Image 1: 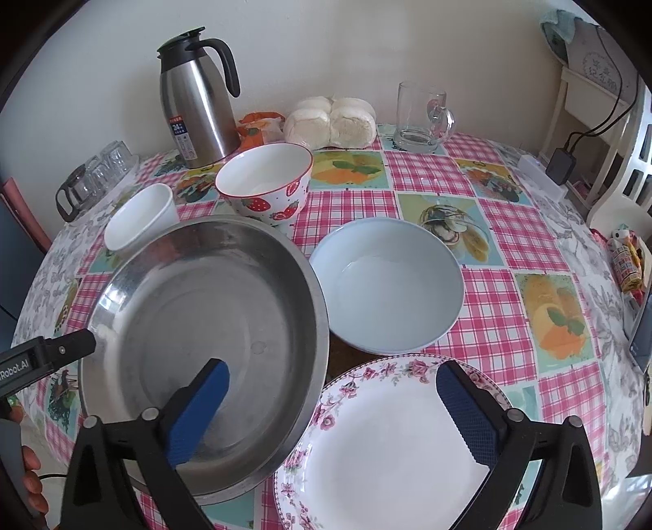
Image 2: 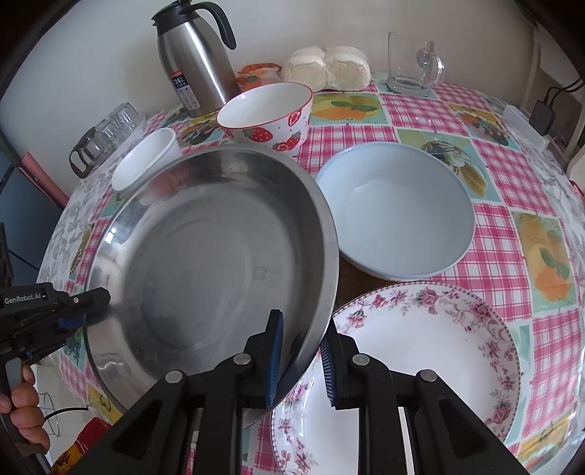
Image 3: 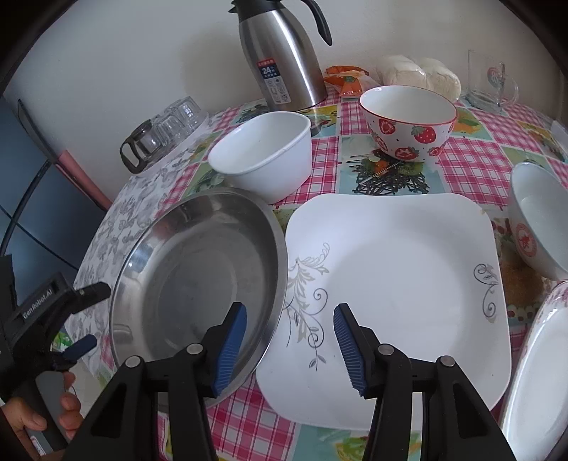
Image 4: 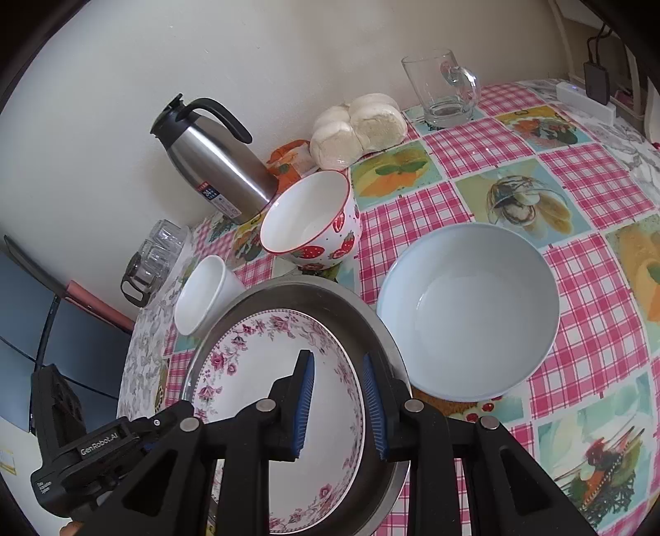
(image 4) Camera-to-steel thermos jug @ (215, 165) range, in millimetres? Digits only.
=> 361
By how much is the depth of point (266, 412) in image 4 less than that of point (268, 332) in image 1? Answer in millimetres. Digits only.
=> 107
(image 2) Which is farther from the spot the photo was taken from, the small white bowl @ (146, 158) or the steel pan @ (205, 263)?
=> small white bowl
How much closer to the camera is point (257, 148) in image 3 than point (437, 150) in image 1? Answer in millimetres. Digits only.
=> 112
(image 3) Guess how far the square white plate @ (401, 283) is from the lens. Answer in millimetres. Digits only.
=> 143
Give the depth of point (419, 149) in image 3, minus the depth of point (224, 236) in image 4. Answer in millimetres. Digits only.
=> -312
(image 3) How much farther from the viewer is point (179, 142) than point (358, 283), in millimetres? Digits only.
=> 300
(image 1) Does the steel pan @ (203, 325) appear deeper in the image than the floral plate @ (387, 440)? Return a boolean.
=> True
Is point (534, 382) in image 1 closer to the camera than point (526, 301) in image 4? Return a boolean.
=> False
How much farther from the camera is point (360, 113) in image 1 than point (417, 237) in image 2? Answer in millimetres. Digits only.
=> 172
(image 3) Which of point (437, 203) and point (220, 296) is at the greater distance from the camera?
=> point (220, 296)
